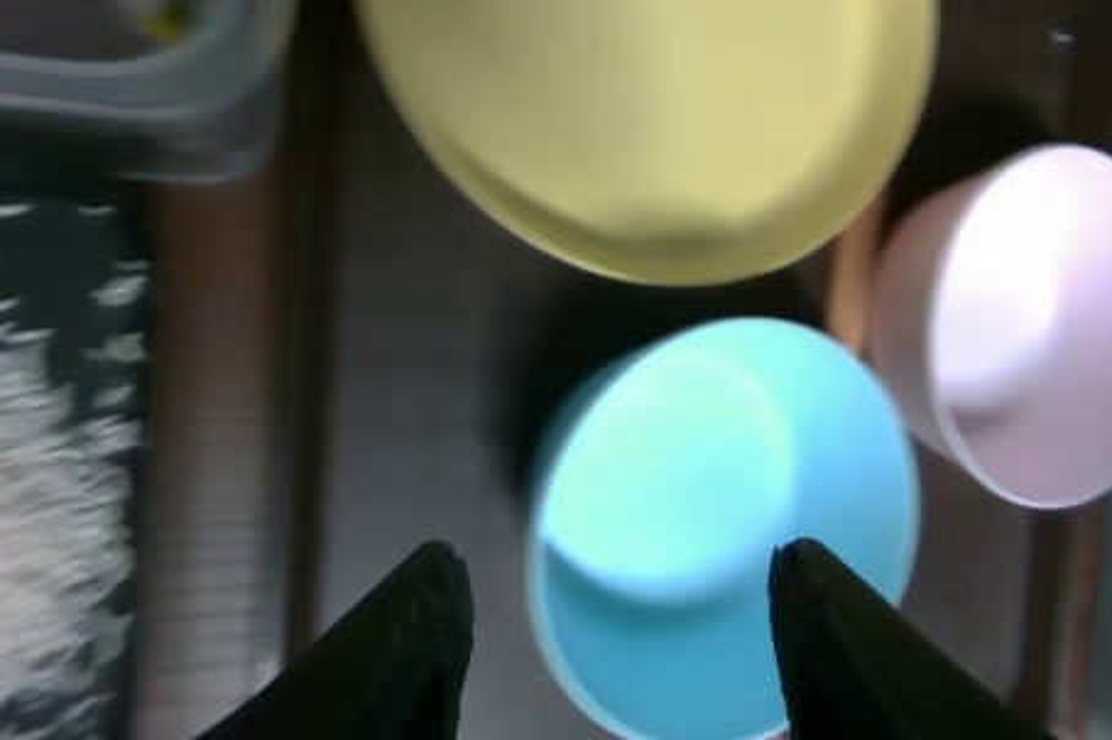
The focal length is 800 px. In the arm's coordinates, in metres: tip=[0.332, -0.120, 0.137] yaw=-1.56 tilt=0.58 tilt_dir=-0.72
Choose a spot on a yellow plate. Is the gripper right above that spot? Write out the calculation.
Yellow plate: at (647, 18)
Where the gripper would land: (405, 402)
Offset right in the image ≈ 0.071 m
Offset up in the image ≈ 0.116 m
Image right, in the arm's axes = (cos(yaw), sin(yaw)) = (cos(-1.56), sin(-1.56)) = (0.011, -1.000)
Image up, in the arm's axes = (-sin(yaw), cos(yaw)) = (1.000, 0.011)
Move = offset right · image right + offset up · image up = 0.071 · (0.011, -1.000) + 0.116 · (1.000, 0.011) = (0.117, -0.070) m
New position = tip + move = (0.332, -0.120) + (0.117, -0.070) = (0.449, -0.190) m
Distance to move = √(0.117² + (-0.070)²) = 0.136 m
Lined up (within 0.02 m)? 0.136 ≥ 0.02, so no
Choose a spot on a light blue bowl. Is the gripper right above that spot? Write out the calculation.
Light blue bowl: at (723, 449)
Where the gripper would land: (405, 402)
Offset right in the image ≈ 0.101 m
Offset up in the image ≈ -0.020 m
Image right, in the arm's axes = (cos(yaw), sin(yaw)) = (cos(-1.56), sin(-1.56)) = (0.011, -1.000)
Image up, in the arm's axes = (-sin(yaw), cos(yaw)) = (1.000, 0.011)
Move = offset right · image right + offset up · image up = 0.101 · (0.011, -1.000) + (-0.020) · (1.000, 0.011) = (-0.019, -0.101) m
New position = tip + move = (0.332, -0.120) + (-0.019, -0.101) = (0.313, -0.221) m
Distance to move = √((-0.019)² + (-0.101)²) = 0.103 m
Lined up (within 0.02 m)? 0.103 ≥ 0.02, so no
